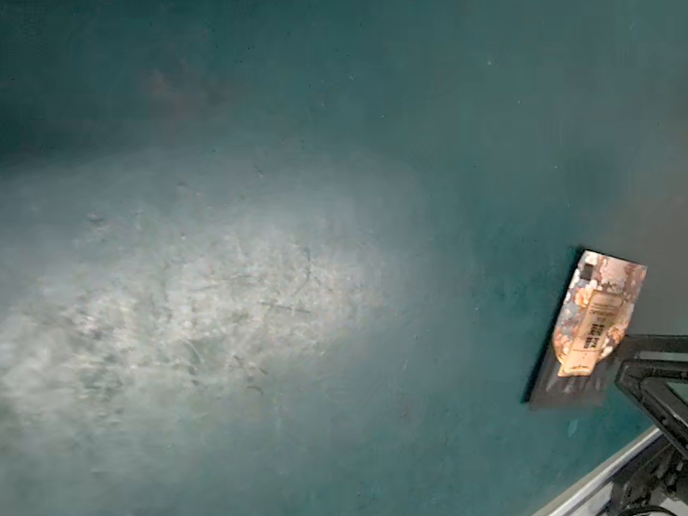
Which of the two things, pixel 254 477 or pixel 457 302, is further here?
pixel 457 302

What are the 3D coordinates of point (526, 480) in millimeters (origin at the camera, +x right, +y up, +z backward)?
(113, -127, -317)

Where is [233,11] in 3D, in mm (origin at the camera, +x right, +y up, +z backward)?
(-28, 62, -154)

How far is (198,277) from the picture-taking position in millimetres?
174

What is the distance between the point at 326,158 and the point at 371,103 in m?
0.023

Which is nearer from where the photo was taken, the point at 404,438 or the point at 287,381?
the point at 287,381

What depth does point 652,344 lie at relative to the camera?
0.953 ft

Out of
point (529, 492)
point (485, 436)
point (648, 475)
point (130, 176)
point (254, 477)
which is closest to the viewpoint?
point (130, 176)

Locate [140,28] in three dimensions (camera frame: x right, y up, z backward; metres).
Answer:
(-0.048, 0.053, -0.146)

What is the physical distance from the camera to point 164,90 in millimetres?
153

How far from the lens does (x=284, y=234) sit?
183 mm

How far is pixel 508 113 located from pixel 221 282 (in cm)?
12.6

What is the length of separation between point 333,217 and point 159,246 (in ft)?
0.178

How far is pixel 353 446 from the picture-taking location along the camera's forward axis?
0.758ft

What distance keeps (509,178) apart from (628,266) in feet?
0.415

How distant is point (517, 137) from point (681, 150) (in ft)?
0.476

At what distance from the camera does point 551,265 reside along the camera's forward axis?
0.261 meters

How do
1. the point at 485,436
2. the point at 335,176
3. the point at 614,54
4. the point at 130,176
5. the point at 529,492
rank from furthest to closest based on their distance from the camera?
the point at 529,492 → the point at 485,436 → the point at 614,54 → the point at 335,176 → the point at 130,176

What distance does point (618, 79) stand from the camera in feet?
0.794

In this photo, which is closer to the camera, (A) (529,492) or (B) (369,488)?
(B) (369,488)

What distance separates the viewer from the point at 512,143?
8.69 inches

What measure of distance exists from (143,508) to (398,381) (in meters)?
0.099

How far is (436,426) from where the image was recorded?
25.5cm
